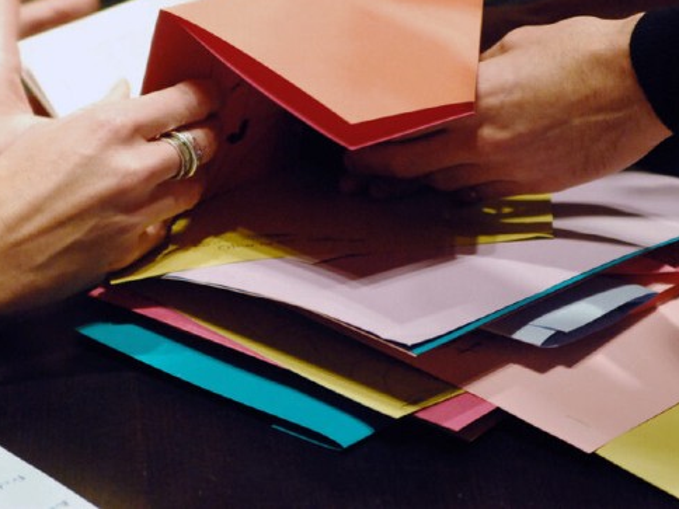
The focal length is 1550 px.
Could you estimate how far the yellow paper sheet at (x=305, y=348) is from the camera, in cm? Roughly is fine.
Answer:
78
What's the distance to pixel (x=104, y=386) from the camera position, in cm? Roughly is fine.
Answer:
78
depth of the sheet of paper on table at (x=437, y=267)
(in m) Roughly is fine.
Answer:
0.81
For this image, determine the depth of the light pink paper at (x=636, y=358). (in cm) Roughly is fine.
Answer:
78
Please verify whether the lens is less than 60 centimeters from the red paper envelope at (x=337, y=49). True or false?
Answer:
false
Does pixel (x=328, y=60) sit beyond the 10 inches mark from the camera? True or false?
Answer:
true
